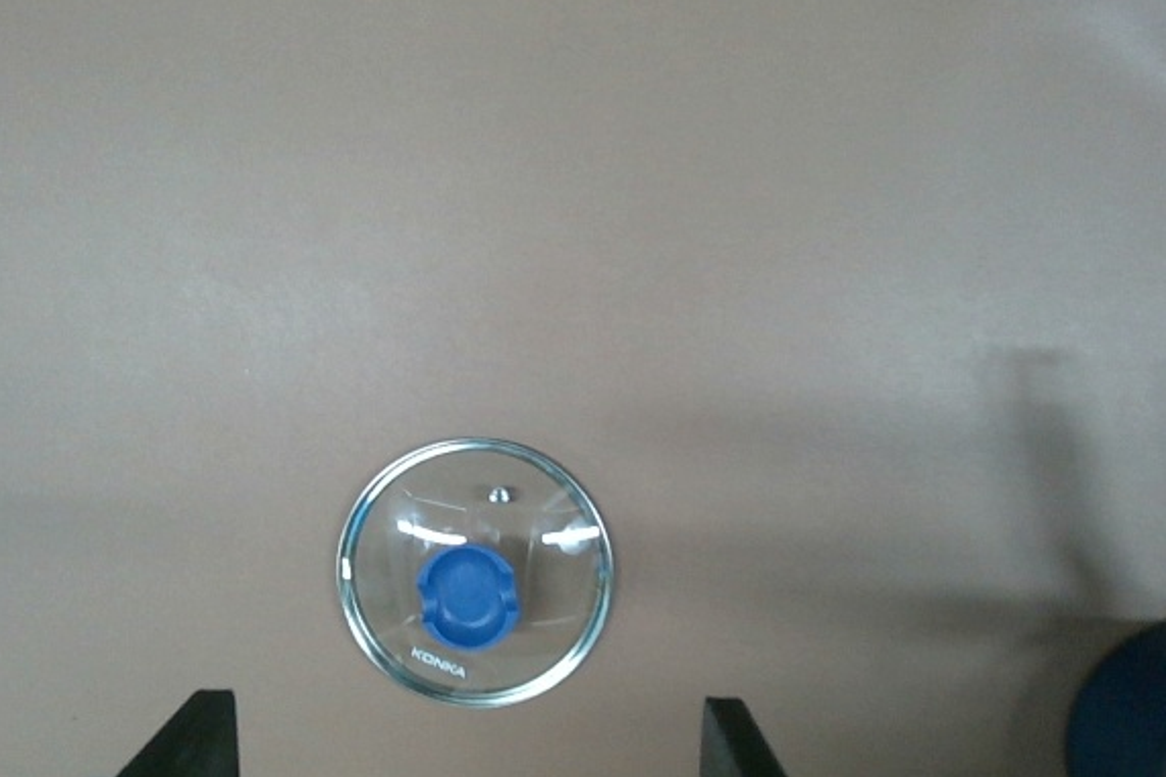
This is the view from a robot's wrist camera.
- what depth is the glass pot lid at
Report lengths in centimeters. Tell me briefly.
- Maybe 44.9 centimetres.
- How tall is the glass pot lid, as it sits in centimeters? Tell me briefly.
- It's 5.3 centimetres tall.
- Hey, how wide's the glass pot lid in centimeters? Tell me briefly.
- That'd be about 17.4 centimetres.
